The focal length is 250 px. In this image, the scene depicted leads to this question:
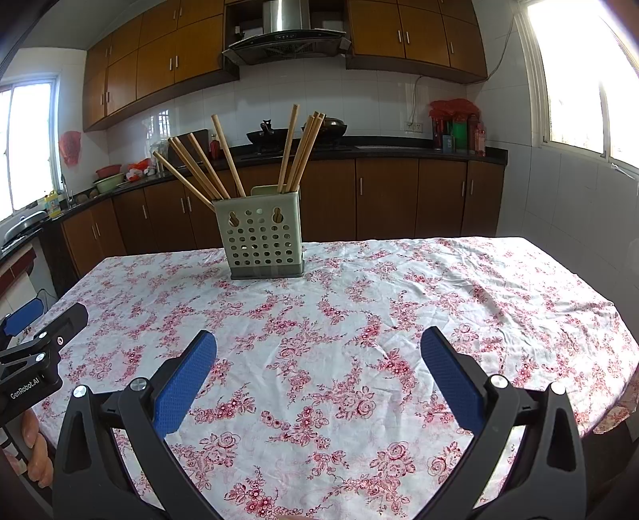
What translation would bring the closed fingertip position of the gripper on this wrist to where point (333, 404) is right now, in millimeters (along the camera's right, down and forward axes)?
(13, 97, 70)

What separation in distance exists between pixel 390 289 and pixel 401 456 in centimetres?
24.8

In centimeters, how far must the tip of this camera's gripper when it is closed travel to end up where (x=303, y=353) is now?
14.7

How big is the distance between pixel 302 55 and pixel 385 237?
61.60 inches

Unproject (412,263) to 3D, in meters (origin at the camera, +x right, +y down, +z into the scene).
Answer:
(0.171, 0.007, 0.430)

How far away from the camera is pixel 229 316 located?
0.319 meters

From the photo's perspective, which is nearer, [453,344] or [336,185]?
[453,344]

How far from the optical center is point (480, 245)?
19.19 inches

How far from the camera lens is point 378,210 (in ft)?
5.009

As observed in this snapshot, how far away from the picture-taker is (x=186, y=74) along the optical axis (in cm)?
121.2

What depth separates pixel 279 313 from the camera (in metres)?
0.325

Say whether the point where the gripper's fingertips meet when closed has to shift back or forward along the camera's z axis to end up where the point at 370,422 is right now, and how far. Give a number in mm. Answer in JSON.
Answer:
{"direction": "forward", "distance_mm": 49}

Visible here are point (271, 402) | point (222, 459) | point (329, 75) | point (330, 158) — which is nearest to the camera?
point (222, 459)

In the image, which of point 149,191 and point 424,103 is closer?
point 149,191

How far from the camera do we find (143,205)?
1456 mm

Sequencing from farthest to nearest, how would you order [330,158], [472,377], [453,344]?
[330,158] → [453,344] → [472,377]

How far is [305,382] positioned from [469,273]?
0.336 metres

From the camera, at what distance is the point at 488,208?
58.78 inches

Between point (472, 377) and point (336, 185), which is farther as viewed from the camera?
point (336, 185)

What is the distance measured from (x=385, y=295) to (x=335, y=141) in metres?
1.493

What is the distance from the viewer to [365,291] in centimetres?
36.3

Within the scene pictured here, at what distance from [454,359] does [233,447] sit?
0.629 ft

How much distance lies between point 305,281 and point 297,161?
18.7cm

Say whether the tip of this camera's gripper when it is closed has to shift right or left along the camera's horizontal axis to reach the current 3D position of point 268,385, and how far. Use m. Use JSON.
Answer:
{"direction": "left", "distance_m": 0.052}

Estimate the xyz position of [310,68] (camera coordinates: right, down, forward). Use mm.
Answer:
(-63, -1534, 1546)

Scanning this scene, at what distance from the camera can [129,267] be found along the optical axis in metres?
0.467

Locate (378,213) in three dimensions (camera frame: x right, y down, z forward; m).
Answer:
(0.385, -0.298, 1.536)
